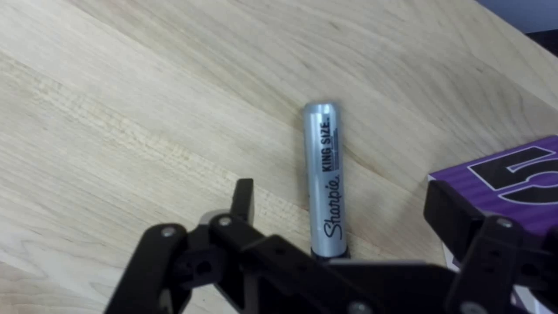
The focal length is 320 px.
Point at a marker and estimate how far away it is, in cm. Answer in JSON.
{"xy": [322, 117], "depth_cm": 17.0}
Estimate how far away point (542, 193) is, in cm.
14.7
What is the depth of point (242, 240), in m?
0.103
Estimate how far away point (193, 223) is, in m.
0.204
